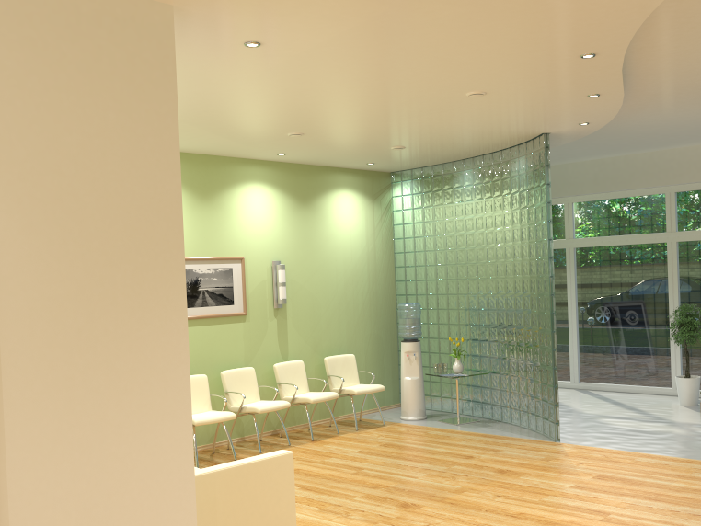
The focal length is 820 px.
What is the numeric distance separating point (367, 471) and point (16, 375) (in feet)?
15.3

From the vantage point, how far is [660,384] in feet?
37.9

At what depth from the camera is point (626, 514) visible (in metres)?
6.01

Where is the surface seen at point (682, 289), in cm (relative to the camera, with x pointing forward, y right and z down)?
(1133, 470, 37)

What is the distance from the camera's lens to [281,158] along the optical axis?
9973 millimetres

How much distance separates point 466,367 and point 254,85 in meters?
5.62

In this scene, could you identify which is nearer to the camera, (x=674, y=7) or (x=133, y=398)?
(x=133, y=398)

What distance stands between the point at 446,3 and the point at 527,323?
559cm

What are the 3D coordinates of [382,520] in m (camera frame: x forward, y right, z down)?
(6.22, 0.24, 1.98)

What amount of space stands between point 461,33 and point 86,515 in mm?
3448

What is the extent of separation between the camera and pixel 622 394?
1178 cm

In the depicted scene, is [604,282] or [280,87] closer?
[280,87]

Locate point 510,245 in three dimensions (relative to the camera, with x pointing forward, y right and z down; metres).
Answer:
(9.76, 1.92, -0.20)

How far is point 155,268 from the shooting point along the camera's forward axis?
425 centimetres

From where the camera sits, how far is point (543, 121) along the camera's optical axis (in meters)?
8.10

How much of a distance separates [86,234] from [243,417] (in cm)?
599

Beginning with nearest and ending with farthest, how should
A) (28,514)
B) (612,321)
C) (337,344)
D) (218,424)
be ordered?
1. (28,514)
2. (218,424)
3. (337,344)
4. (612,321)

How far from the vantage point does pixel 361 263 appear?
36.6 ft

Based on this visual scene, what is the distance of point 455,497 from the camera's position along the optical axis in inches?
266

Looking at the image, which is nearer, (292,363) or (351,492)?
(351,492)

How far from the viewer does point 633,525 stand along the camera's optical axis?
5748 millimetres

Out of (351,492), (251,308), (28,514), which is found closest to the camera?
(28,514)

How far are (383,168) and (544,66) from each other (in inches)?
212
